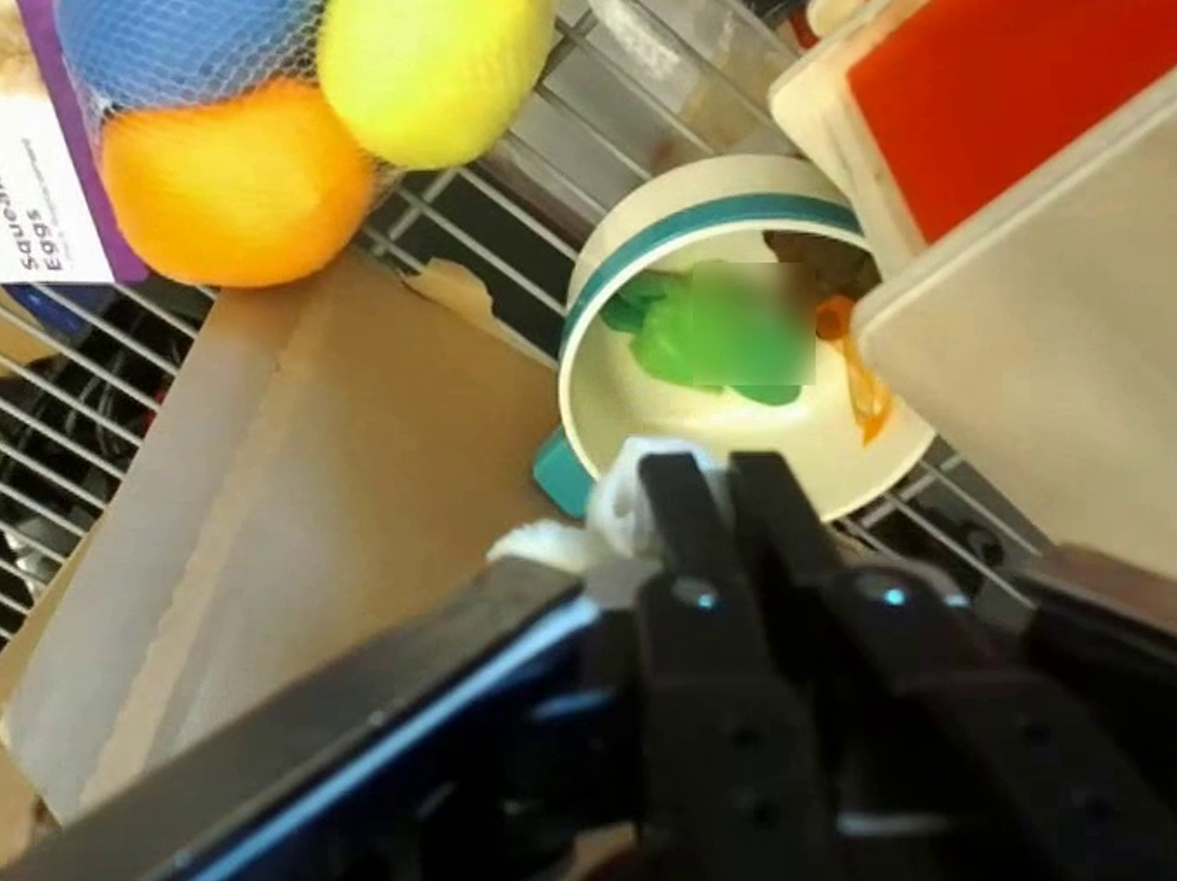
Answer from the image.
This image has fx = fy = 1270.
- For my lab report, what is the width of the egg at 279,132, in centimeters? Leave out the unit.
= 8.3
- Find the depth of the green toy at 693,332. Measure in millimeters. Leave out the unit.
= 424
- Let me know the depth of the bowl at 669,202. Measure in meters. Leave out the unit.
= 0.391
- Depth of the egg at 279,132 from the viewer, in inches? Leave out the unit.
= 14.7
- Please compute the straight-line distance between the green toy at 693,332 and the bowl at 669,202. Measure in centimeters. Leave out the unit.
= 5.2
